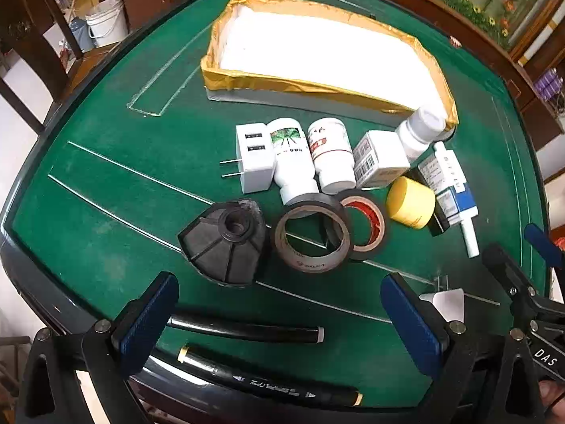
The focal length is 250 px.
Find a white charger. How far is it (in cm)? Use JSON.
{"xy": [253, 161], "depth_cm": 16.1}
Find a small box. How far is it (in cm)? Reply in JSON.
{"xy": [379, 158], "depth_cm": 17.4}
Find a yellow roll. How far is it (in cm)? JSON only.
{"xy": [409, 202], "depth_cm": 17.4}
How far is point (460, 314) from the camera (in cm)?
15.2
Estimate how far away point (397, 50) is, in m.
0.297
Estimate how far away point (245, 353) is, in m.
0.153
